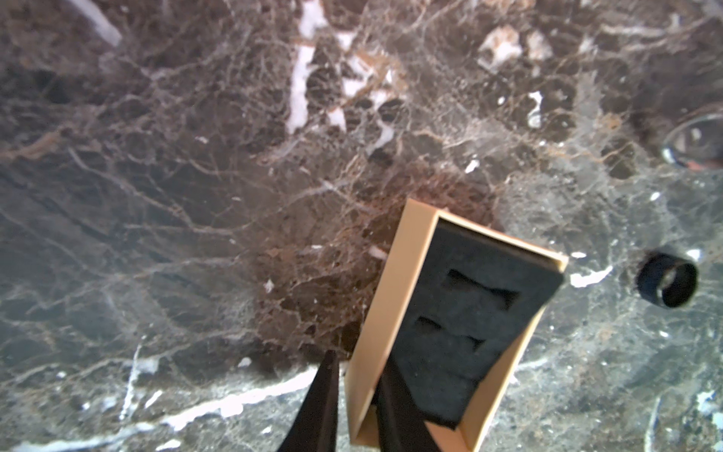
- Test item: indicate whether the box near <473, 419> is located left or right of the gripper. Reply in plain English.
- Relative to the gripper, the box near <473, 419> is on the right.
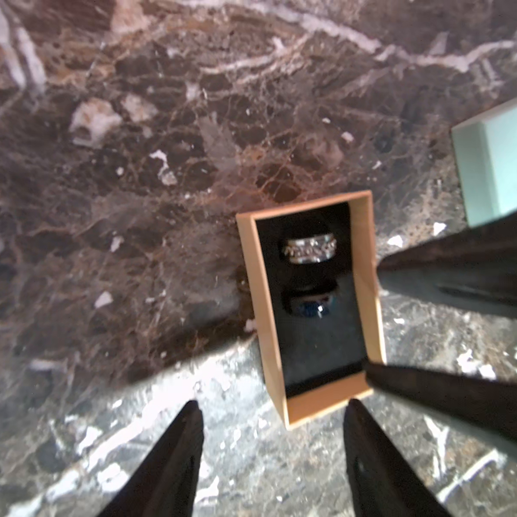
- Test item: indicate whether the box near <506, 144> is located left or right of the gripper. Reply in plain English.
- Relative to the gripper, the box near <506, 144> is on the right.
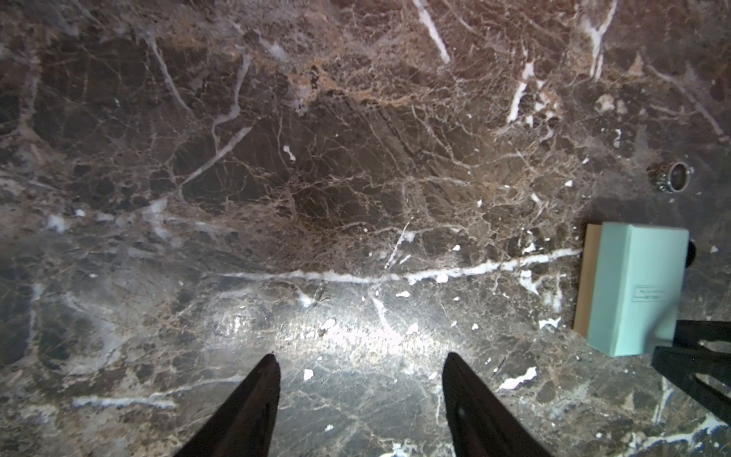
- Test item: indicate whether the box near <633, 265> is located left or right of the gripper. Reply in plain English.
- Relative to the gripper, the box near <633, 265> is on the right.
